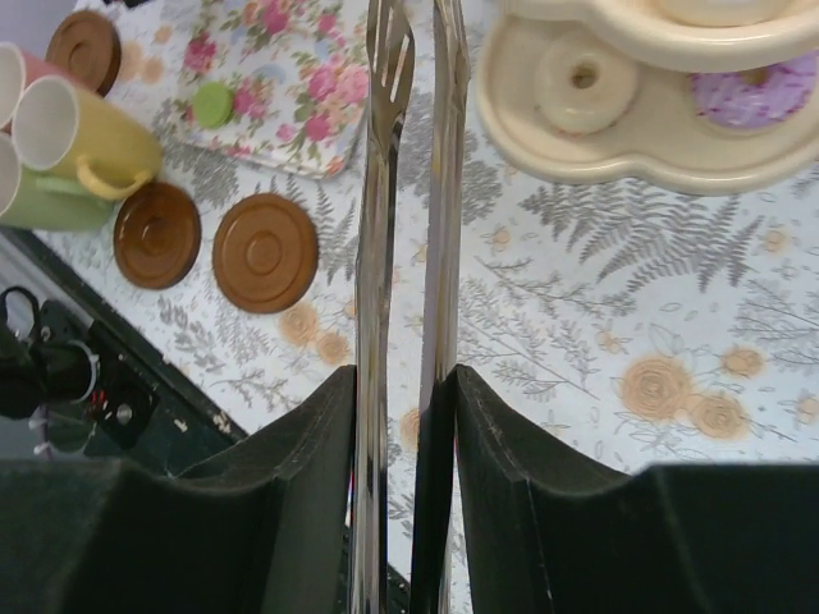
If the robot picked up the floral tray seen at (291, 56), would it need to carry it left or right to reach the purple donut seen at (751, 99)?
Right
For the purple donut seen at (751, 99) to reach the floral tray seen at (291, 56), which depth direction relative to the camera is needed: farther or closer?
Farther
